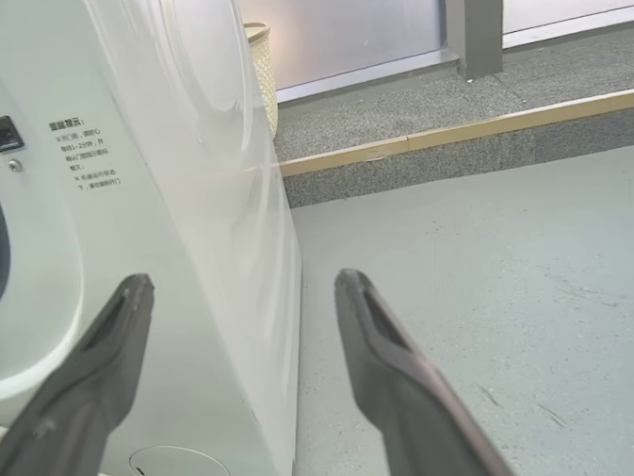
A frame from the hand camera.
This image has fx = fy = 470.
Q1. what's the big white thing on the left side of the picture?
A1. it looks like a front-loading washing machine or dryer.

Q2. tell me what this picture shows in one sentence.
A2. a gripper's two dark grey fingers are pointed toward a white appliance with printed text on its front, beside a pale grey floor and a speckled raised step.

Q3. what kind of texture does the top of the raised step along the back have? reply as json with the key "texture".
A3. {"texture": "speckled grey"}

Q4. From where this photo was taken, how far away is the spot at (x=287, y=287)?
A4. 0.683m.

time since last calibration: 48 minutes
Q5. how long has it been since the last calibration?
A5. 48 minutes

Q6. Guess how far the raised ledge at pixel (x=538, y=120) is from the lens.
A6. 0.956m.

